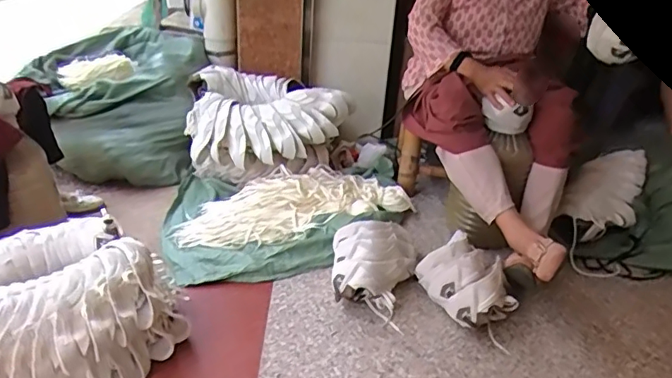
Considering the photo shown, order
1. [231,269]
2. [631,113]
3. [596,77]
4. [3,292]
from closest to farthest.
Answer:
[3,292] < [231,269] < [631,113] < [596,77]

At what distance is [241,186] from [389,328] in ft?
2.143

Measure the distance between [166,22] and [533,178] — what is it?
1507mm

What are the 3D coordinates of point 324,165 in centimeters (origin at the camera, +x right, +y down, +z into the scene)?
(-3.5, -7.0, 159.8)

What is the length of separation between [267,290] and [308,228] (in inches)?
9.59

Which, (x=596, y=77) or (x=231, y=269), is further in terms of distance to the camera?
(x=596, y=77)

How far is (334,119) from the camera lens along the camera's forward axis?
1545 mm

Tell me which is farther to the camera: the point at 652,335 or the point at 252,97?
the point at 252,97

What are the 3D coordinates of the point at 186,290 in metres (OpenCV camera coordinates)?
(-0.354, 0.242, 1.274)

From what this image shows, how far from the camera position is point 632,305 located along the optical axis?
1.324 metres

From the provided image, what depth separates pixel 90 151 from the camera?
5.813 feet

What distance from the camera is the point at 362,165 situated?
1.714 metres

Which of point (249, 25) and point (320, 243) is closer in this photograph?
point (320, 243)

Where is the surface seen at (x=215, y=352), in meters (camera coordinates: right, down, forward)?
(-0.250, 0.339, 1.117)

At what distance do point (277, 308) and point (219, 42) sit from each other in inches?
35.19

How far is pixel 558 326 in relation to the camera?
124.8cm

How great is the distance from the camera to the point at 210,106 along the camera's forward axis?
1498 millimetres

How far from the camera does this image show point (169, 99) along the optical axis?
1.790 meters

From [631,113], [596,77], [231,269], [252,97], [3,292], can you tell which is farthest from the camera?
[596,77]

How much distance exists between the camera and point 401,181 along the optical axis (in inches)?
64.39

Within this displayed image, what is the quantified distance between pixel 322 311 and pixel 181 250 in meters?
0.434

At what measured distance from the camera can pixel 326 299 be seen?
128.4cm

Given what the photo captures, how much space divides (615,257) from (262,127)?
103.7cm
